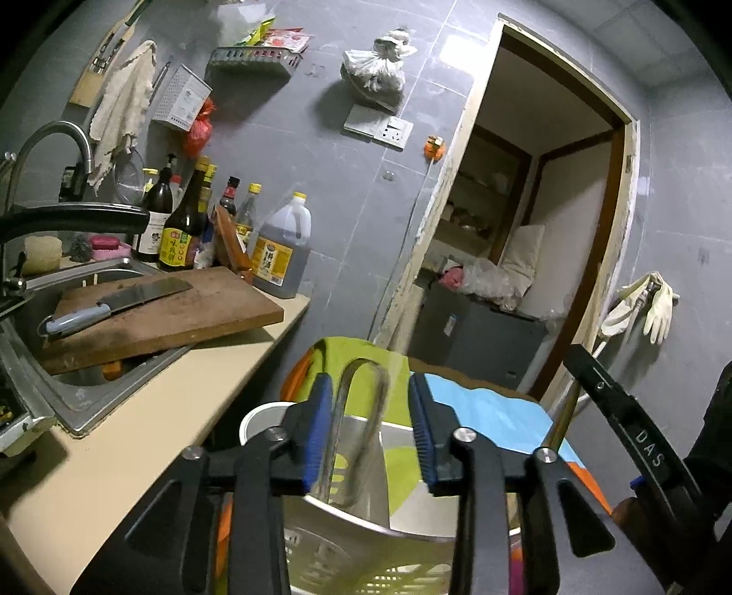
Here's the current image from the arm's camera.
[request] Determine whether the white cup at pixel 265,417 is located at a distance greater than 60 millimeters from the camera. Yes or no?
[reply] yes
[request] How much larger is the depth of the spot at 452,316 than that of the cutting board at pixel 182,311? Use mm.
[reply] 917
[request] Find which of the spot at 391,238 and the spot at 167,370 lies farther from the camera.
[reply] spot at 391,238
